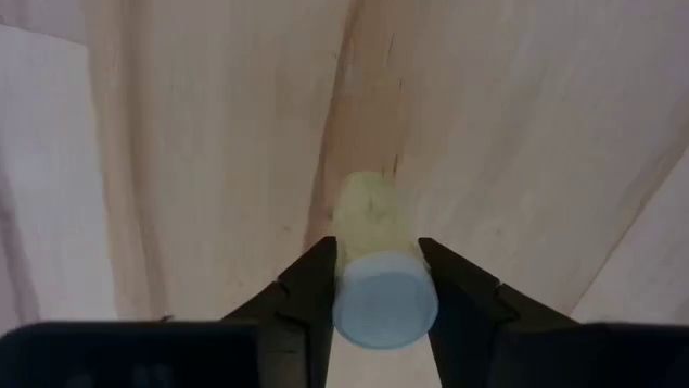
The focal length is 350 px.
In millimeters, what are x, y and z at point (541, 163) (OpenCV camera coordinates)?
(83, -13, 147)

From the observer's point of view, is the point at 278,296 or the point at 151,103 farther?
the point at 151,103

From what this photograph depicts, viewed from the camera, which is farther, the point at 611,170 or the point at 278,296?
the point at 611,170

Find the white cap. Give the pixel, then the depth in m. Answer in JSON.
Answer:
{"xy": [384, 308], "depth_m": 0.080}

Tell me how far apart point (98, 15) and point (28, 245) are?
0.121 metres

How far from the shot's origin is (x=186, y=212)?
162 millimetres

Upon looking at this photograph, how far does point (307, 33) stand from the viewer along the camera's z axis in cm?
12.8

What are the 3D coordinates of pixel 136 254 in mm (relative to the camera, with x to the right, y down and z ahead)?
(-103, 30, 173)

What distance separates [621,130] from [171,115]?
0.600ft

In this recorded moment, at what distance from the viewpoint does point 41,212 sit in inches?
6.46

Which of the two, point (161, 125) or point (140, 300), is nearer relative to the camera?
point (161, 125)

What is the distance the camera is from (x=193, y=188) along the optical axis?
0.157 m

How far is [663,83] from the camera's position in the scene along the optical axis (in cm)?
13.2

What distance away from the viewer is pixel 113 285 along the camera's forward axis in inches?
7.18

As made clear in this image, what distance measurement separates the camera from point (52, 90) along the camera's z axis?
139 mm

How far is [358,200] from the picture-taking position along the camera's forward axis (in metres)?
0.125

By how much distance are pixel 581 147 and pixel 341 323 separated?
0.127 meters

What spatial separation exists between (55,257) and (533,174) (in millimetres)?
231

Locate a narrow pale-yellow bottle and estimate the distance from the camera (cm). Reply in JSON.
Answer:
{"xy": [371, 215], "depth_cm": 10.7}
